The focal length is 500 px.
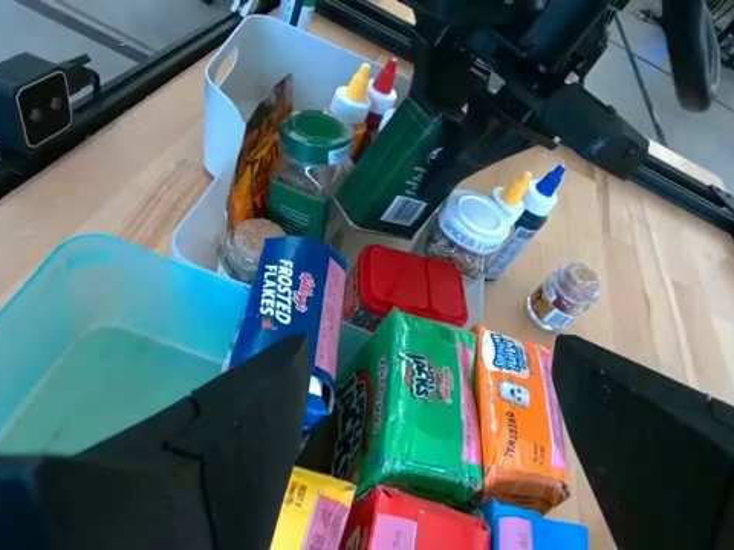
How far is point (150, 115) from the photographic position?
1.382 feet

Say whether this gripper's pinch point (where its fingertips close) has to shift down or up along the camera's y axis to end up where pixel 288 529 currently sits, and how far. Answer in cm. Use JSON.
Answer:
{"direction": "down", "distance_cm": 5.4}

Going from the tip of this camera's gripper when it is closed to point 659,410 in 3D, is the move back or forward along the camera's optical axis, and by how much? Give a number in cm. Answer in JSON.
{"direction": "back", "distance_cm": 3.9}

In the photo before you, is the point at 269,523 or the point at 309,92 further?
the point at 309,92

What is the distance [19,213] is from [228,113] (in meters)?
0.15

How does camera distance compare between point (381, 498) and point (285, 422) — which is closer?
point (285, 422)

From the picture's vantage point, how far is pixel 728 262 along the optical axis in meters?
0.64

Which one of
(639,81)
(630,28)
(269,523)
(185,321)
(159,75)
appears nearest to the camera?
(269,523)

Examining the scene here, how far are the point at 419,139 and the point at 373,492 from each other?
7.06 inches

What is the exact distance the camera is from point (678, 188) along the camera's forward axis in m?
0.70

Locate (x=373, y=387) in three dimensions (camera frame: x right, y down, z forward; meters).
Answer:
(0.003, 0.047, 0.209)

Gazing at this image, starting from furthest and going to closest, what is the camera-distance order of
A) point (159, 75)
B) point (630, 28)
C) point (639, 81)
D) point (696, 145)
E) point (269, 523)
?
point (630, 28) → point (639, 81) → point (696, 145) → point (159, 75) → point (269, 523)

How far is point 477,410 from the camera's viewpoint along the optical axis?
19.8 centimetres

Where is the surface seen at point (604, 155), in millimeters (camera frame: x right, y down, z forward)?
(104, -52, 211)

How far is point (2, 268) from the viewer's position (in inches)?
11.60

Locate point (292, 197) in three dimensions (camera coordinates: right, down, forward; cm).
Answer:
(-4.5, -4.8, 30.9)

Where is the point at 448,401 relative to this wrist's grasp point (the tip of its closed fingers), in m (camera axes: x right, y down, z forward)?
(0.015, 0.030, 0.080)

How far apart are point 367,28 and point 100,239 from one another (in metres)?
0.53

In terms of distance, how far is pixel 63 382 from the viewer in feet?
0.87

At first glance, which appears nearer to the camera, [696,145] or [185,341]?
[185,341]

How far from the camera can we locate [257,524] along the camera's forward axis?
78 mm

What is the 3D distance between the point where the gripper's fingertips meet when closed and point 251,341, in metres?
0.09

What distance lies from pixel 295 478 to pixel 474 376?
9.0cm

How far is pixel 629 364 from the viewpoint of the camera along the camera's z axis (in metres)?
0.09

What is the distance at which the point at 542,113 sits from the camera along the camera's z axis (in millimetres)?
237

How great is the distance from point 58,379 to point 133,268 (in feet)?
0.23

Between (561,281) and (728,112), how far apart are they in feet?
16.33
